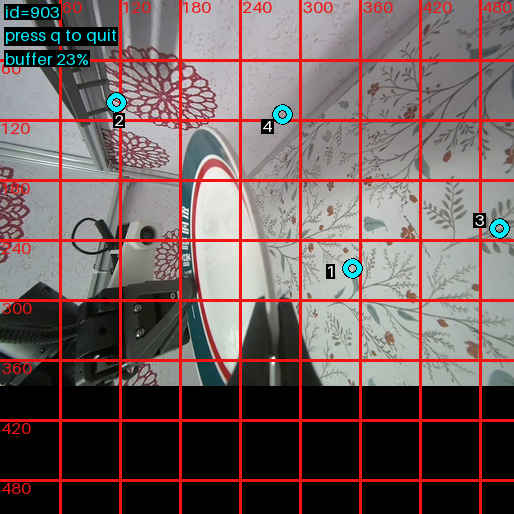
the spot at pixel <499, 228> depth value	0.16 meters.
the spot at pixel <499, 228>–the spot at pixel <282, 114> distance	0.40 meters.
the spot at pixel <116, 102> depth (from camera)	0.47 meters.
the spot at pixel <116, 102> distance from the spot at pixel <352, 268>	0.54 meters.
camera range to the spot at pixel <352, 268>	0.29 meters.
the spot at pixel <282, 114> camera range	0.48 meters.
